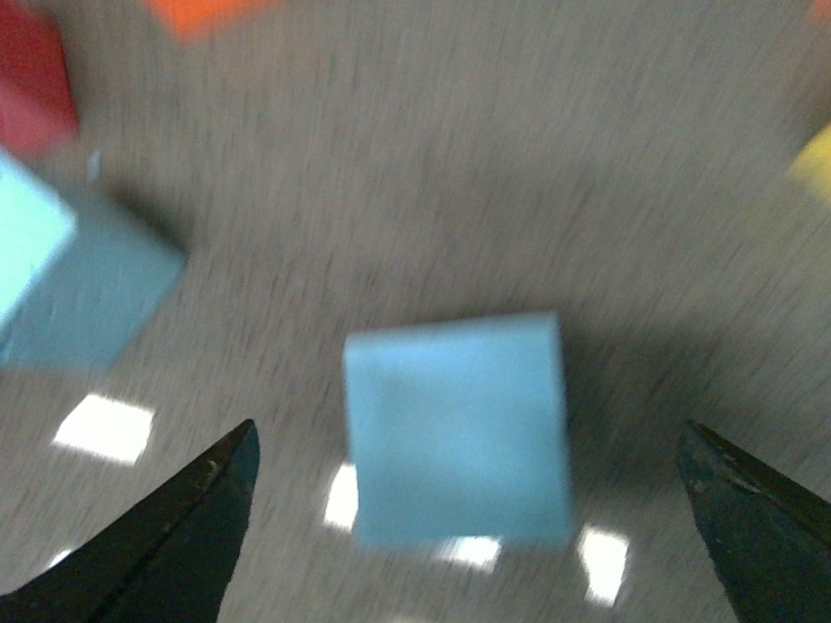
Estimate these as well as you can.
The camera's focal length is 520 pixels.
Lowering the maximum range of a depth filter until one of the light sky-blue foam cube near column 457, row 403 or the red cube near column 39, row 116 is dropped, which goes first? the red cube
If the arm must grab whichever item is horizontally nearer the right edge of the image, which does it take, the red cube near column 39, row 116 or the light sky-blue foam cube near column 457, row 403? the light sky-blue foam cube
